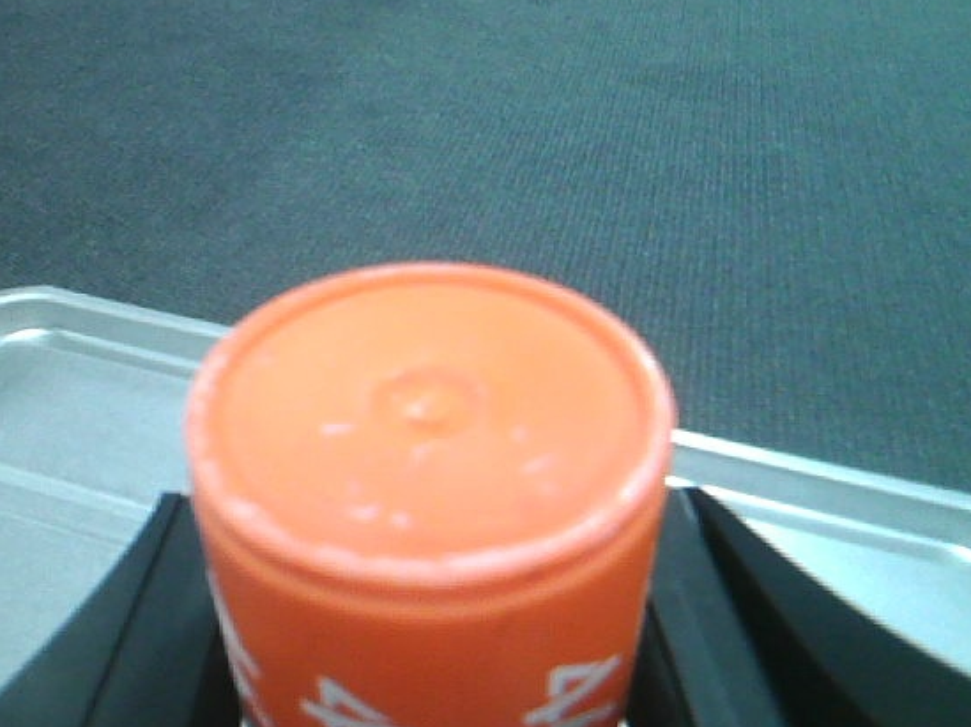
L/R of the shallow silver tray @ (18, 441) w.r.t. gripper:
left
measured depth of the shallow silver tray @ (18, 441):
180 mm
